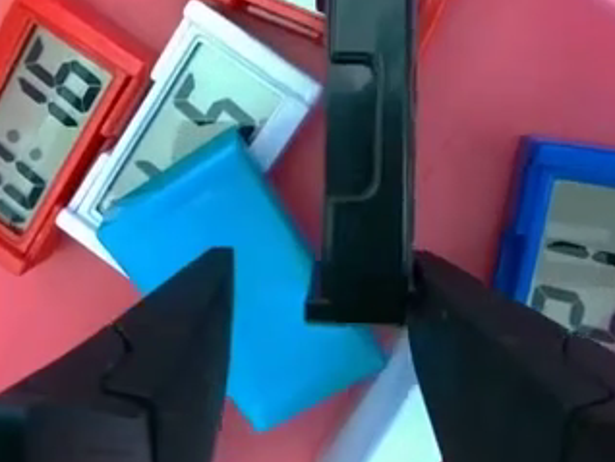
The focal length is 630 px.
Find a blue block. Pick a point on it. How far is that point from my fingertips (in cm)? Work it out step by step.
Where the fingertips would meet: pixel (316, 276), depth ≈ 11.0 cm
Blue block: pixel (204, 207), depth ≈ 12.5 cm
Ahead = object depth - fingertip depth = 12.5 - 11.0 = 1.5 cm
Right of the fingertips ≈ -2.1 cm
Down from the fingertips ≈ -1.1 cm
Total distance = √(ahead² + right² + down²) = √(1.5² + (-2.1)² + (-1.1)²) = 2.8 cm
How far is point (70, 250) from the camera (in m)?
0.163
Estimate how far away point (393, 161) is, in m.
0.091
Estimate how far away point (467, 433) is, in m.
0.080
